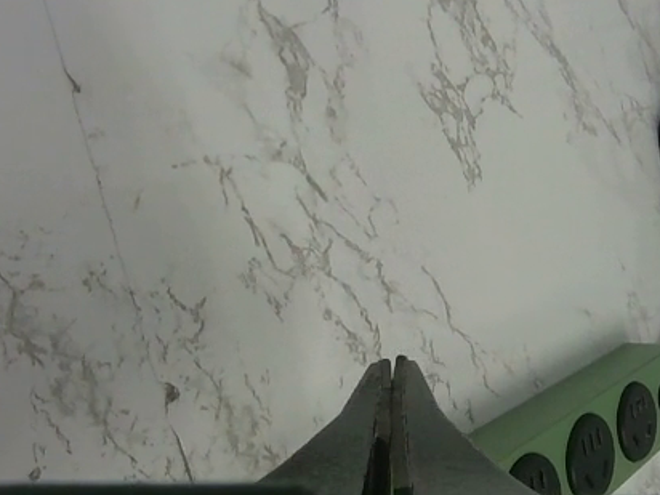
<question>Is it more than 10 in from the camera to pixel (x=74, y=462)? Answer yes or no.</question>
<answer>no</answer>
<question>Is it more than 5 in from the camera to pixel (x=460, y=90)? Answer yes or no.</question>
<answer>yes</answer>
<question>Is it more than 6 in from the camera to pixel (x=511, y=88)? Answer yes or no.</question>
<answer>yes</answer>
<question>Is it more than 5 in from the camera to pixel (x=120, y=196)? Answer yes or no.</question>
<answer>yes</answer>
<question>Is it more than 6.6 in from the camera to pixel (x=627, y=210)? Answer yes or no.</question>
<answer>yes</answer>
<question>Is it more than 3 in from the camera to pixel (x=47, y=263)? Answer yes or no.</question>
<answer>yes</answer>
